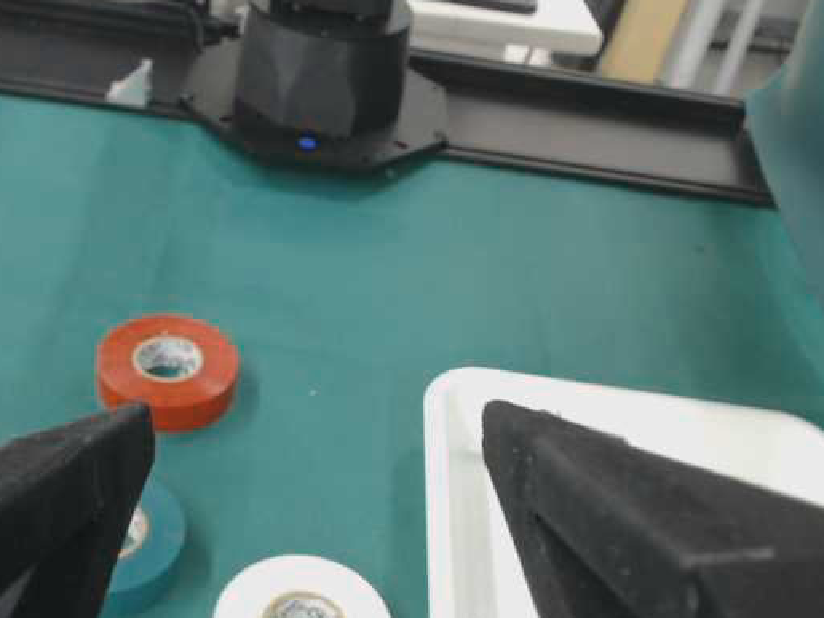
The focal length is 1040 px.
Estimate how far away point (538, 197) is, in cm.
74.5
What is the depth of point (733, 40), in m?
2.028
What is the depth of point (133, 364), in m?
0.523
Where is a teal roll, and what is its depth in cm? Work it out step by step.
Location: (152, 545)
Edge pixels: (128, 614), (170, 493)
Apparent size = √((170 − 128)² + (614 − 493)²) = 128 px
Real size ≈ 5.8 cm
Distance from the camera = focal length × real size ÷ apparent size = 1040 × 5.8 ÷ 128 = 47.1 cm
